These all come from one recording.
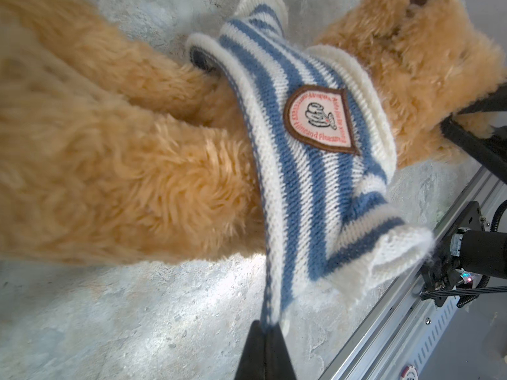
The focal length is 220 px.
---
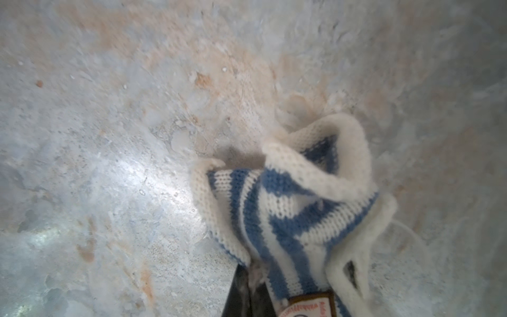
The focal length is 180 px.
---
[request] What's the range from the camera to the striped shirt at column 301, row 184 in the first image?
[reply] about 0.091 m
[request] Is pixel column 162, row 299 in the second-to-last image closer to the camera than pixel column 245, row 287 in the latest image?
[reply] no
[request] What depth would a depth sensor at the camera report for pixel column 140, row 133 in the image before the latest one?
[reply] about 0.080 m
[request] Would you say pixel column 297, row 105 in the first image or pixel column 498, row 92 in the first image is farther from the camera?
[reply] pixel column 498, row 92 in the first image
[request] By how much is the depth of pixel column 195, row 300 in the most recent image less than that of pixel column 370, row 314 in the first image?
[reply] 0.152 m
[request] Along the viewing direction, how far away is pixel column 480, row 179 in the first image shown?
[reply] about 0.423 m
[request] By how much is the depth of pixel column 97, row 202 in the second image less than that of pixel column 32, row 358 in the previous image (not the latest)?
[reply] 0.028 m
